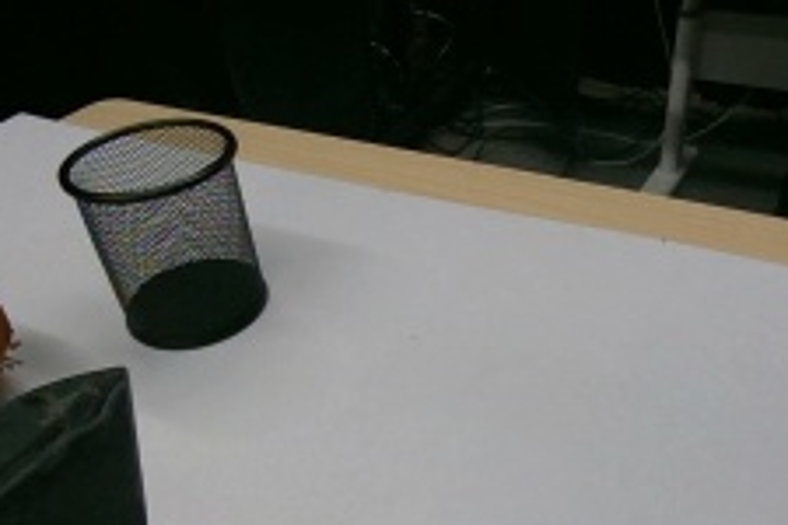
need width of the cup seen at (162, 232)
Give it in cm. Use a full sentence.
A gripper closing on the cup seen at (162, 232) needs an opening of about 7.7 cm.
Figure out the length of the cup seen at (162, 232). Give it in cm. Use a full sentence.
Along its longest axis, the cup seen at (162, 232) measures 12.7 cm.
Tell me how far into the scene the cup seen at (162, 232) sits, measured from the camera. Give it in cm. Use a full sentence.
From the lens, the cup seen at (162, 232) is about 37.4 cm away.
